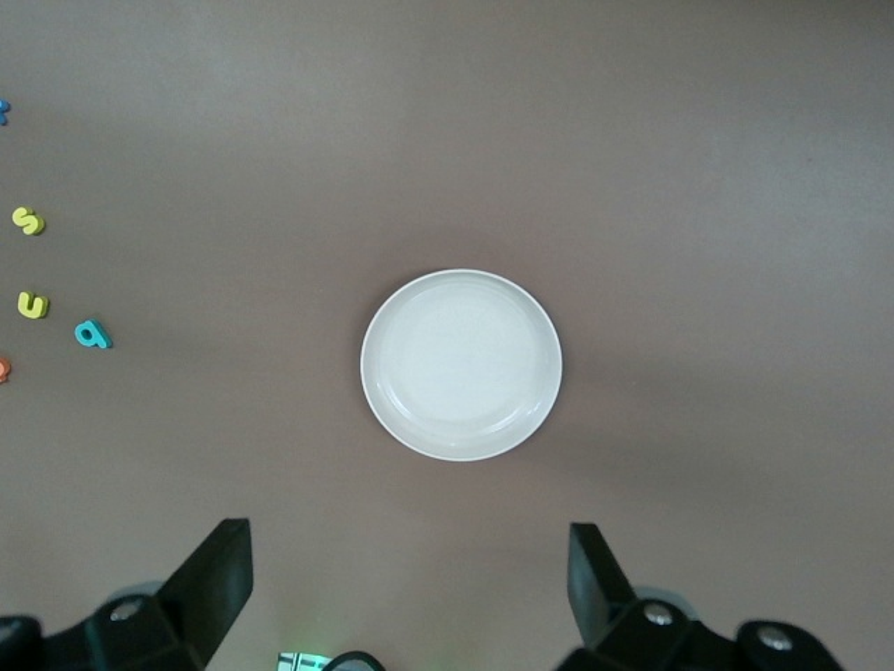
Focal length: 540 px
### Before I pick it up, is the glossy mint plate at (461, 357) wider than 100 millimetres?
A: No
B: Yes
B: Yes

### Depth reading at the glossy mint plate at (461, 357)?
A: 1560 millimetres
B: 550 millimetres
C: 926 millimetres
B: 550 millimetres

